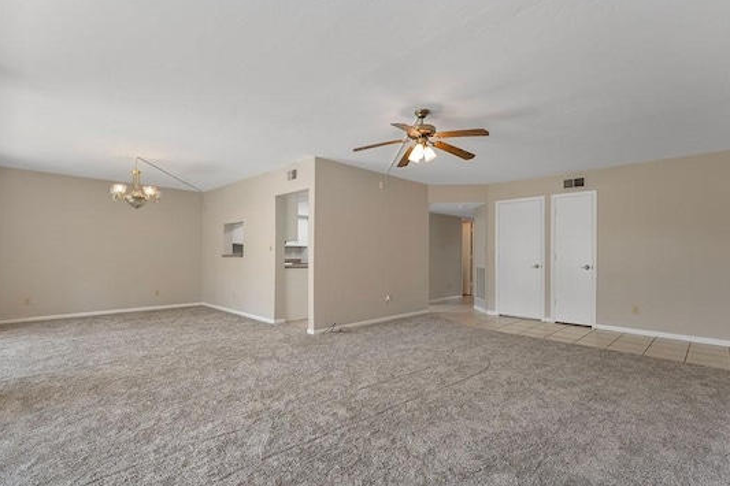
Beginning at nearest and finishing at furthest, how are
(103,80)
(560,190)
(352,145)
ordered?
(103,80) → (352,145) → (560,190)

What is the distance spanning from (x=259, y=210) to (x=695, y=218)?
629cm

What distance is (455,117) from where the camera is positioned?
3.74 m

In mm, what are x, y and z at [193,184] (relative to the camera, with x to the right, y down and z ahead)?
(-3358, -1145, 7364)

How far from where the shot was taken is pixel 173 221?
7.79 metres

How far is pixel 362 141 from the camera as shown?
4594 millimetres

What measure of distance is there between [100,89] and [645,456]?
4663 mm

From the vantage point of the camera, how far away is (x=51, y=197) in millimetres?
6442

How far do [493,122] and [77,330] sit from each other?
622 centimetres

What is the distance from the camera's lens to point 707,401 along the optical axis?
9.68ft

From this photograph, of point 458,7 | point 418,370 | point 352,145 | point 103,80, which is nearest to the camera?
point 458,7

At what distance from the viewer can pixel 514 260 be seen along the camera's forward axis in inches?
273

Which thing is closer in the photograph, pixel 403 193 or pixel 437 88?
pixel 437 88

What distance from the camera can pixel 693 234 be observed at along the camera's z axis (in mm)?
5073

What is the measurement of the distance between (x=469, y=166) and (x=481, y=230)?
2.29m

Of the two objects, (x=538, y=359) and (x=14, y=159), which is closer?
(x=538, y=359)

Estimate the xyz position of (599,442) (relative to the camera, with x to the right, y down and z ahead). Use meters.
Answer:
(1.41, 1.20, 2.26)

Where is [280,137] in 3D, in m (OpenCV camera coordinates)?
(-1.00, -1.23, 4.45)

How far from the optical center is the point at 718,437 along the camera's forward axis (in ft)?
7.79

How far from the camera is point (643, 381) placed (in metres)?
3.41

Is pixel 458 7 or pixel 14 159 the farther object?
pixel 14 159

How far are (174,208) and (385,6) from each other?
704cm

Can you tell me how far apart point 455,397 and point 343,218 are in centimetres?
331
